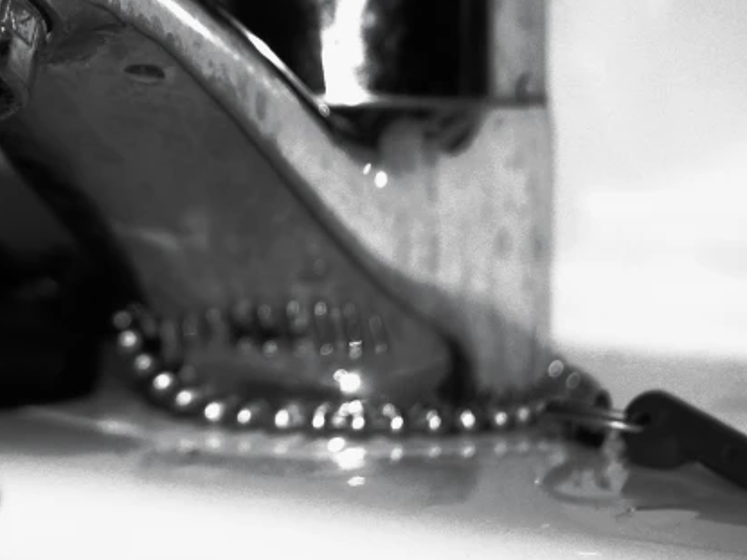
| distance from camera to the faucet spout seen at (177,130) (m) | 0.248 |
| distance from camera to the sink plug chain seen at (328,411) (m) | 0.260 |
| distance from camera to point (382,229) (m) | 0.256 |
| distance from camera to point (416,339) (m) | 0.262 |
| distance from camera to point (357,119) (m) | 0.258 |
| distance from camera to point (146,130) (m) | 0.249 |
